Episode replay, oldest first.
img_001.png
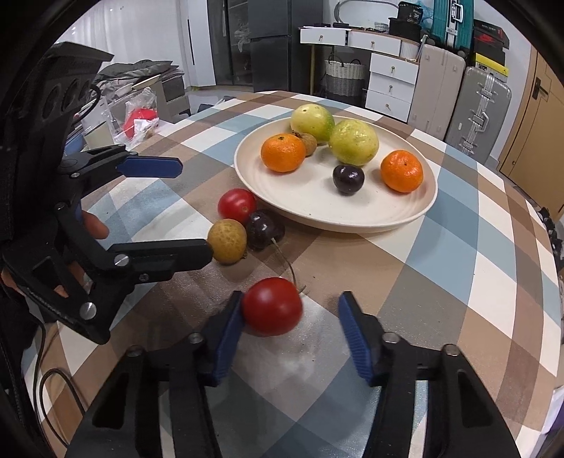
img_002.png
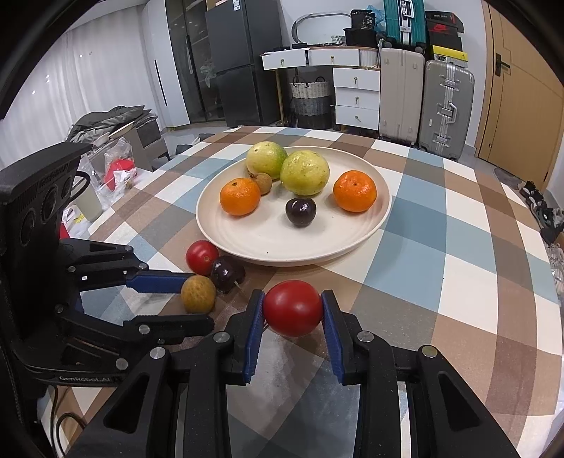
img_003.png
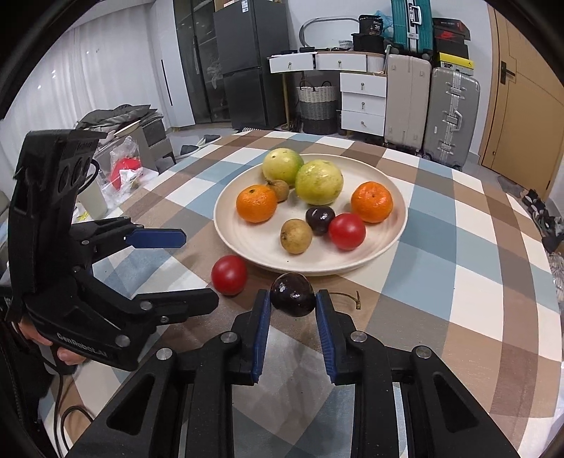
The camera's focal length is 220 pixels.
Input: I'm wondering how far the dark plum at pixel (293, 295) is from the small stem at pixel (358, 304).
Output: approximately 7.7 centimetres
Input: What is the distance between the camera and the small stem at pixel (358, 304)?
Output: approximately 17.0 centimetres
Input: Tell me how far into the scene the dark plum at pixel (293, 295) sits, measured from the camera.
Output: approximately 12.1 centimetres
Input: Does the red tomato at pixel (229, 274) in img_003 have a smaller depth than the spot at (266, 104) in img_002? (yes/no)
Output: yes
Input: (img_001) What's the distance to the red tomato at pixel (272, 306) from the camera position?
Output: approximately 10.9 centimetres
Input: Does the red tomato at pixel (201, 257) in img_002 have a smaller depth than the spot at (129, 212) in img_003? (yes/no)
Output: yes
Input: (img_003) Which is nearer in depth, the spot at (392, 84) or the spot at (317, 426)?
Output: the spot at (317, 426)
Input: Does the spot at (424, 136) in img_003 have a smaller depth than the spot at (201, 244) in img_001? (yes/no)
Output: no
